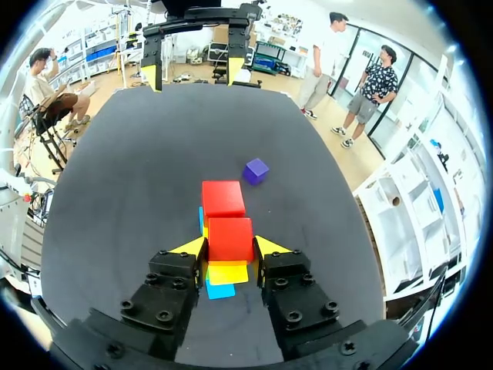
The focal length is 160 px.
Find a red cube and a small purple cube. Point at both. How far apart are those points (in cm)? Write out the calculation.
Red cube: pixel (229, 234), depth ≈ 9.8 cm
Small purple cube: pixel (256, 169), depth ≈ 26.4 cm
Offset in the image plane ≈ 6.2 cm
Depth offset = 26.4 − 9.8 = 16.6 cm
Total distance = √(offset in the image plane² + depth offset²) = √(6.2² + 16.6²) = 17.7 cm
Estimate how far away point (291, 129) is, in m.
0.410
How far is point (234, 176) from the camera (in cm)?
28.2
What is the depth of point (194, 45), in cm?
250.6
